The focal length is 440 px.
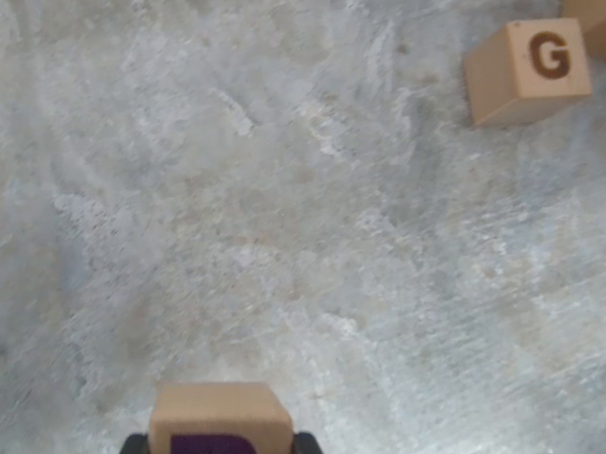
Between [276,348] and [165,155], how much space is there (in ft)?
0.284

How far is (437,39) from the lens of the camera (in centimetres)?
21.1

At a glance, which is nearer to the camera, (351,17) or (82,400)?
(82,400)

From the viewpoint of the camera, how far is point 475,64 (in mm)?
203

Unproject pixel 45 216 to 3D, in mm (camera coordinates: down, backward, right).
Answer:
(-4, -164, -105)

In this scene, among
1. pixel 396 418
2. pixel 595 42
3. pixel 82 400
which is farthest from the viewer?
pixel 595 42

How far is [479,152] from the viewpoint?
0.684 feet

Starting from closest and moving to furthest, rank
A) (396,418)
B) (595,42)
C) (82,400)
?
(82,400) < (396,418) < (595,42)

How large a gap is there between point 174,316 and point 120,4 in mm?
130

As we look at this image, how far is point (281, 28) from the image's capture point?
19.5cm

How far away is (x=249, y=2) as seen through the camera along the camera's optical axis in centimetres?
19.3

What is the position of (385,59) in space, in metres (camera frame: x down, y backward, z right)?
(-0.070, -0.204, 0.034)

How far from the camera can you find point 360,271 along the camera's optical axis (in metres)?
0.191

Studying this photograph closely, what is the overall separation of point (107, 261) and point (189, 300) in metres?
0.036

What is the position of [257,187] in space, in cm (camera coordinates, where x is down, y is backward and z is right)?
(-1.6, -18.5, -2.1)

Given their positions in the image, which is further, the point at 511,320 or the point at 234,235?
the point at 511,320

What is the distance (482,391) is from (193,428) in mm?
141

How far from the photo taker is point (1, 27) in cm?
16.7

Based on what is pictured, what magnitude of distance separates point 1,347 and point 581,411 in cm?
23.0

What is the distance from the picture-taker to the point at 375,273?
192 mm

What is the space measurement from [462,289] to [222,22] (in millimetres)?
148

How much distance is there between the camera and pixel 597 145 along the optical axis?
0.724 ft

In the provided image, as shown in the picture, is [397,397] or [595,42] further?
[595,42]
